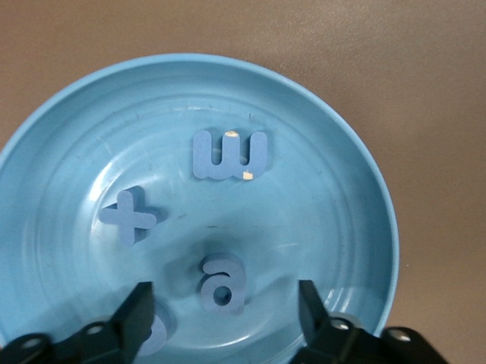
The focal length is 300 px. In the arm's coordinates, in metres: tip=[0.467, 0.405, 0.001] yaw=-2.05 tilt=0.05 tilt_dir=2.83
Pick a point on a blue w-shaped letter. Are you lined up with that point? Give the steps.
Blue w-shaped letter: pixel (229, 156)
Where the gripper would land: (225, 290)
Error right in the image ≈ 0.004 m
Error up in the image ≈ 0.075 m
Image right, in the arm's axes = (cos(yaw), sin(yaw)) = (cos(-2.05), sin(-2.05)) = (-0.461, -0.887)
Image up, in the arm's axes = (-sin(yaw), cos(yaw)) = (0.887, -0.461)
Move = error right × image right + error up × image up = 0.004 × (-0.461, -0.887) + 0.075 × (0.887, -0.461) = (0.065, -0.038) m
Target = tip + move = (0.467, 0.405) + (0.065, -0.038) = (0.532, 0.367) m
Length of the move = √(0.065² + (-0.038)²) = 0.075 m
Lined up (within 0.02 m)? 0.075 ≥ 0.02, so no
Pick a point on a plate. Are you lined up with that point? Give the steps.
Plate: pixel (356, 190)
Where the gripper would land: (225, 290)
Error right in the image ≈ 0.067 m
Error up in the image ≈ 0.057 m
Image right, in the arm's axes = (cos(yaw), sin(yaw)) = (cos(-2.05), sin(-2.05)) = (-0.461, -0.887)
Image up, in the arm's axes = (-sin(yaw), cos(yaw)) = (0.887, -0.461)
Move = error right × image right + error up × image up = 0.067 × (-0.461, -0.887) + 0.057 × (0.887, -0.461) = (0.020, -0.086) m
Target = tip + move = (0.467, 0.405) + (0.020, -0.086) = (0.487, 0.319) m
Length of the move = √(0.020² + (-0.086)²) = 0.088 m
Lined up (within 0.02 m)? 0.088 ≥ 0.02, so no
